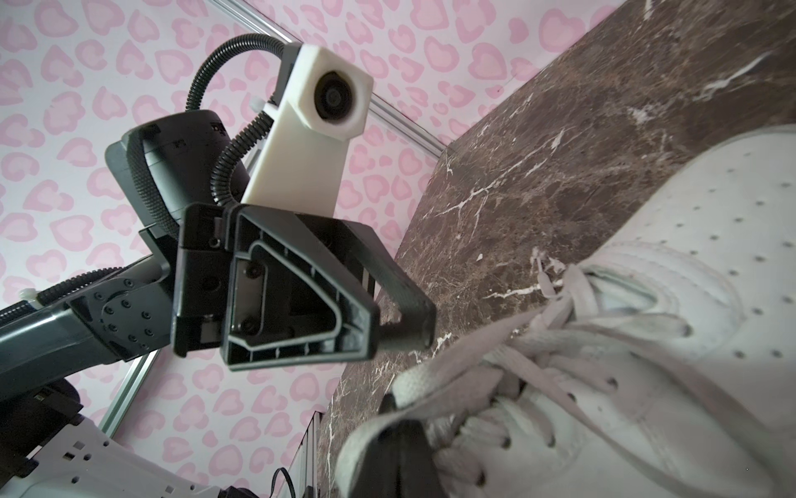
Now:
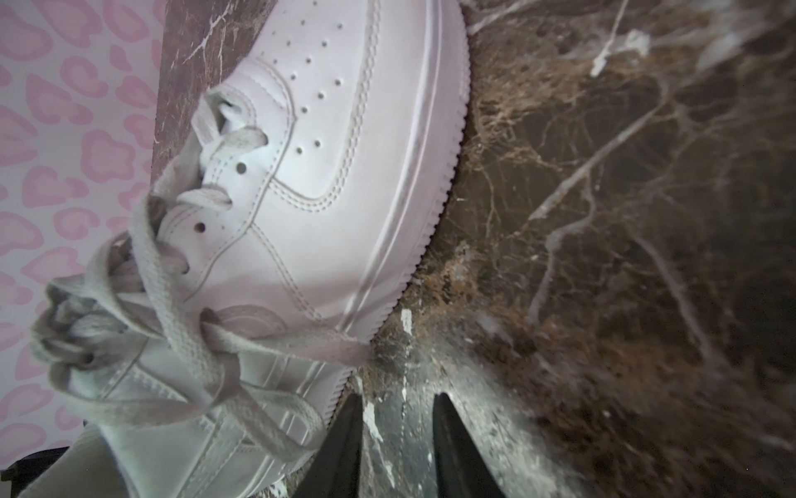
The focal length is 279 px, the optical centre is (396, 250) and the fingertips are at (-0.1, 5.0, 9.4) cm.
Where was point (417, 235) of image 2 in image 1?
out of view
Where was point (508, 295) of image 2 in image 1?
out of view
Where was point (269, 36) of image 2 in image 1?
[671, 227]
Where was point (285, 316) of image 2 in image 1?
out of view
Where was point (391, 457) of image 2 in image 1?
out of view
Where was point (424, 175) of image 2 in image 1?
out of view
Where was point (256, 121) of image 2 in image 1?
[679, 311]
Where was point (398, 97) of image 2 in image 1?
out of view
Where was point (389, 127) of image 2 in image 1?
out of view
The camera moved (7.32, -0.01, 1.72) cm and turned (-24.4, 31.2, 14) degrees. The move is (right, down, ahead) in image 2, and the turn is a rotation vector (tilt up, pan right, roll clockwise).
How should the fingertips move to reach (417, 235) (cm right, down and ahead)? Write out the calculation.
Same point in image 1: out of view, so can't triangulate
Depth by eye: about 11.9 cm
Right of the camera = (x - centre x) * depth / focal length = (417 - 396) * 11.9 / 279 = 0.9 cm
Down from the camera = (y - centre y) * depth / focal length = (235 - 250) * 11.9 / 279 = -0.6 cm
Offset = (right, down, depth) - fingertips = (0.9, -0.6, 11.9) - (-0.1, 5.0, 9.4) = (1.0, -5.6, 2.5) cm
If I closed now, would that point be between the fingertips? no
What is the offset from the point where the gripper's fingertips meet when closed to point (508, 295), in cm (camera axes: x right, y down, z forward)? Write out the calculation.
Same point in image 1: out of view, so can't triangulate
Depth by eye: about 10.6 cm
Right of the camera = (x - centre x) * depth / focal length = (508 - 396) * 10.6 / 279 = 4.3 cm
Down from the camera = (y - centre y) * depth / focal length = (295 - 250) * 10.6 / 279 = 1.7 cm
Offset = (right, down, depth) - fingertips = (4.3, 1.7, 10.6) - (-0.1, 5.0, 9.4) = (4.4, -3.3, 1.2) cm
If I closed now, would that point be between the fingertips? no
